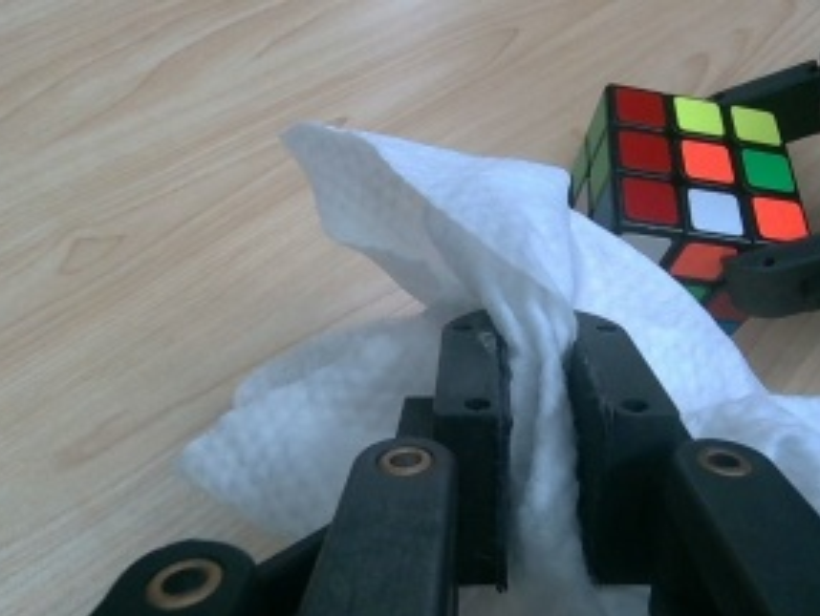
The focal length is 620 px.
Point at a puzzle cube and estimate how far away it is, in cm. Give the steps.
Position in the image: (683, 179)
Edges: (601, 101), (769, 239)
Size in the image = √((769 - 601)² + (239 - 101)²) = 217 px
Physical size ≈ 6.3 cm
Distance = focal length · physical size / size in the image = 620 · 6.3 / 217 = 18.0 cm
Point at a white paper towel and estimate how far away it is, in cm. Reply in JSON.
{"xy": [463, 222], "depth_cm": 9.9}
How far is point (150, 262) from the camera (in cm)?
19.8
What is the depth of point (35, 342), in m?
0.180
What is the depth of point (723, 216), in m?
0.166
